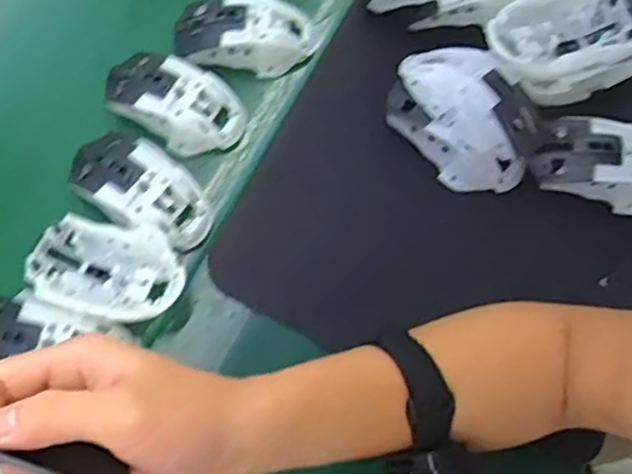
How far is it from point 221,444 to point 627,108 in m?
0.451

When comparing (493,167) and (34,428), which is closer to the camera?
(34,428)

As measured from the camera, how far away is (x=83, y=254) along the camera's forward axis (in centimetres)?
48.0

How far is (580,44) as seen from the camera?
54.9 centimetres

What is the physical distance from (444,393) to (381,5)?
331mm

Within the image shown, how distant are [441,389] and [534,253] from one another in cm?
21.4

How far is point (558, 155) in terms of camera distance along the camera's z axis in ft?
1.706

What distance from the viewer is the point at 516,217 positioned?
531mm

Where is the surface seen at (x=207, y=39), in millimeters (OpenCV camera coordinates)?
(-88, -160, 535)

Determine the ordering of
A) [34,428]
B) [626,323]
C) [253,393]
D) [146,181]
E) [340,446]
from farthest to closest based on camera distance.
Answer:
1. [146,181]
2. [626,323]
3. [340,446]
4. [253,393]
5. [34,428]

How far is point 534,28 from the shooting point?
20.60 inches

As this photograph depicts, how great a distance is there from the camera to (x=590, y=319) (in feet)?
1.340

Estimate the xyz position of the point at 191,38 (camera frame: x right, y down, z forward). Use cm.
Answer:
(-10.3, -16.4, 54.3)

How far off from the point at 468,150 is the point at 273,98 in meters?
0.168

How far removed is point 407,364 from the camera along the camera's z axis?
0.369 metres

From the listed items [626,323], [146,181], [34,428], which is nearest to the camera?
[34,428]

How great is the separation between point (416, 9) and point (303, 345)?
0.283 m

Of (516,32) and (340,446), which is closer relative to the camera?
(340,446)

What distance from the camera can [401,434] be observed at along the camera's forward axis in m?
0.357

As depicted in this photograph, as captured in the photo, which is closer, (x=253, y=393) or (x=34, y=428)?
(x=34, y=428)

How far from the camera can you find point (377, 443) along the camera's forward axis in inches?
13.97

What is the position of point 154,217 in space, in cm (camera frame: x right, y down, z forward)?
(-11.7, -1.4, 48.0)

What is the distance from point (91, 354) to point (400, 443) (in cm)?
16.7
